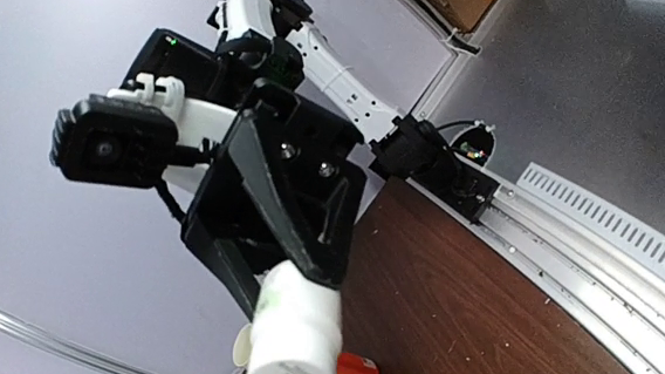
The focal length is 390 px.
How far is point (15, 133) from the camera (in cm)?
58.3
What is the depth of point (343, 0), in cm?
62.1
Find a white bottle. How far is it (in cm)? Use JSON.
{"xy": [296, 330], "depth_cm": 10.9}
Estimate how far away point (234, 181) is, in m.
0.184
